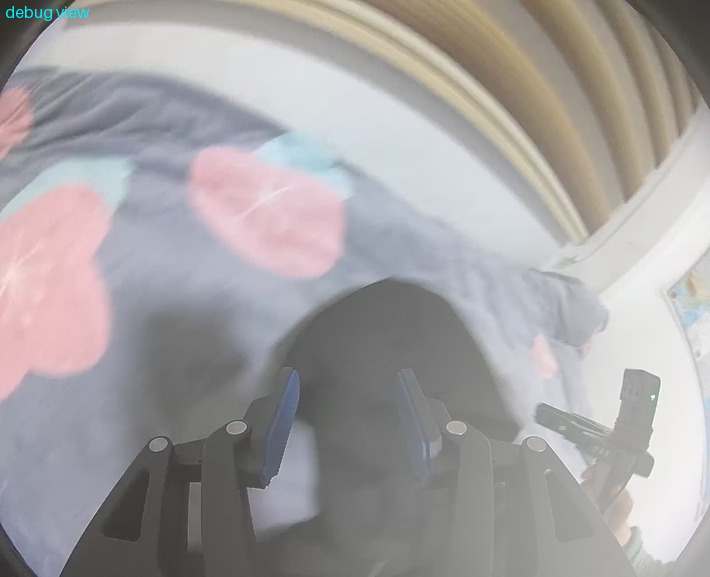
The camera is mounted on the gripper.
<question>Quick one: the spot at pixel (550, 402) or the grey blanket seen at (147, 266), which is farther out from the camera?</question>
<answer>It would be the spot at pixel (550, 402).</answer>
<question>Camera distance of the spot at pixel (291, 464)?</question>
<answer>Close to 18.7 centimeters.</answer>
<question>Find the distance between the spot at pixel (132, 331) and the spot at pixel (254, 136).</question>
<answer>It's about 33.0 centimeters.</answer>
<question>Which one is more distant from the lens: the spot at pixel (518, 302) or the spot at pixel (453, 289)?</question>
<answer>I'd go with the spot at pixel (518, 302).</answer>
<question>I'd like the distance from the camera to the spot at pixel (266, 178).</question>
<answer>I'd say 31.7 centimeters.</answer>
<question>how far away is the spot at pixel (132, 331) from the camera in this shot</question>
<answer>About 16.7 centimeters.</answer>
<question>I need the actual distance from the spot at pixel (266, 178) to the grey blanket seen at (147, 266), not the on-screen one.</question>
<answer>Around 18.9 centimeters, point to point.</answer>
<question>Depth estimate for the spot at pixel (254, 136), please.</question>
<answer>Maybe 34.5 centimeters.</answer>
